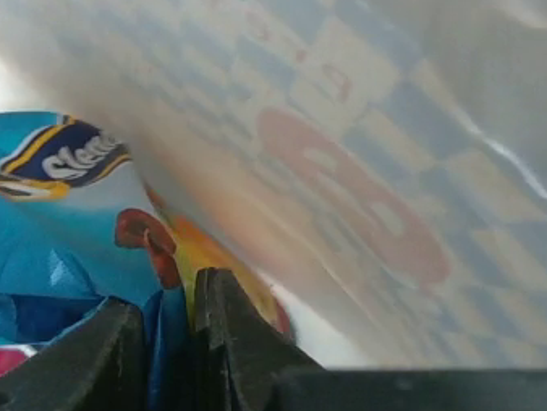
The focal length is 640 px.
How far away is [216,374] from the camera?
0.290ft

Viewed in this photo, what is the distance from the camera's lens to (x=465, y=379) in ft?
0.116

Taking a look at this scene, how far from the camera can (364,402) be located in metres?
0.034

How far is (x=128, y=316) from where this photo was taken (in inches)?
4.15

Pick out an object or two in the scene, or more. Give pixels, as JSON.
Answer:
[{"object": "blue pouch", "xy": [4, 241]}]

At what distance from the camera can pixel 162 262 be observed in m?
0.130

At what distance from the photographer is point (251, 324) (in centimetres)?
10.4

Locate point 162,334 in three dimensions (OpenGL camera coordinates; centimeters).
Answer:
(-2.0, -2.4, -11.6)

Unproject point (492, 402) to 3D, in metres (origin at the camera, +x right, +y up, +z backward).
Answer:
(0.012, -0.010, -0.035)

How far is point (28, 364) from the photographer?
3.32 inches

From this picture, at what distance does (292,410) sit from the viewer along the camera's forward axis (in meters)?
0.037
